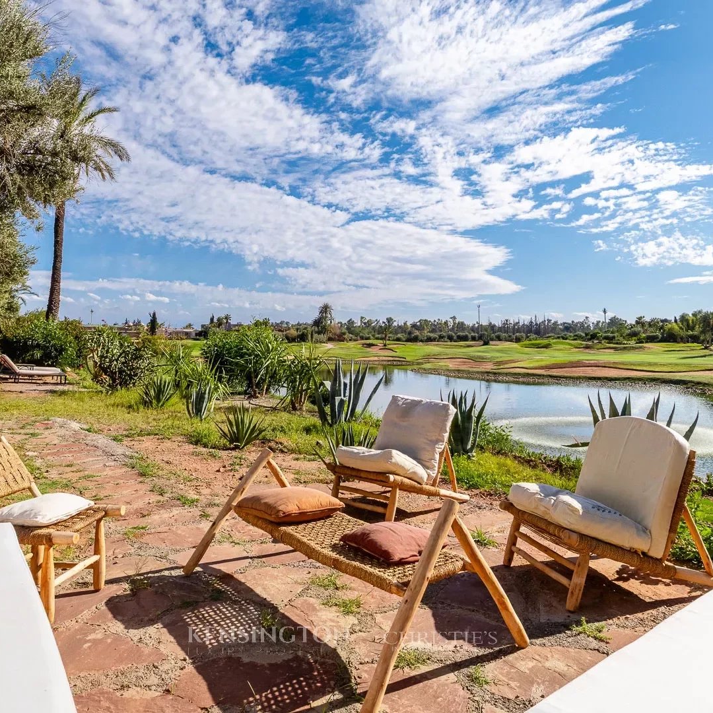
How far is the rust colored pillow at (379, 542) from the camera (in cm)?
231.2
